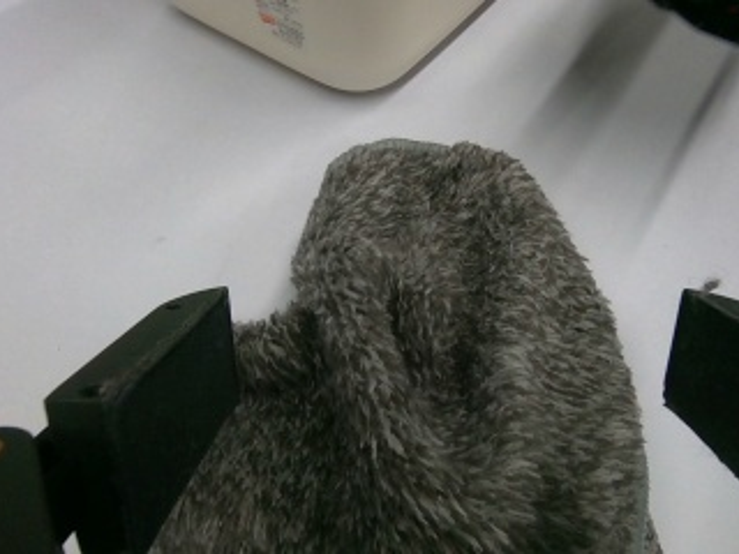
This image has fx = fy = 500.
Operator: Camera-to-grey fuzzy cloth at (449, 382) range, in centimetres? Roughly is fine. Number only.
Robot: 14
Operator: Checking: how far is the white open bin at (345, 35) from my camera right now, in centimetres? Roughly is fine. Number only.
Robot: 22
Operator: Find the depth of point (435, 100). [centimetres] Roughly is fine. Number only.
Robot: 25
